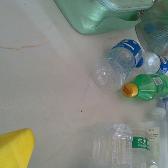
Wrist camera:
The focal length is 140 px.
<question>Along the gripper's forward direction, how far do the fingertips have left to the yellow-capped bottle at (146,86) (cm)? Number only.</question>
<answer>18.5</answer>
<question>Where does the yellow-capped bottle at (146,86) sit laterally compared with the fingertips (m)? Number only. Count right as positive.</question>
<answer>0.094</answer>
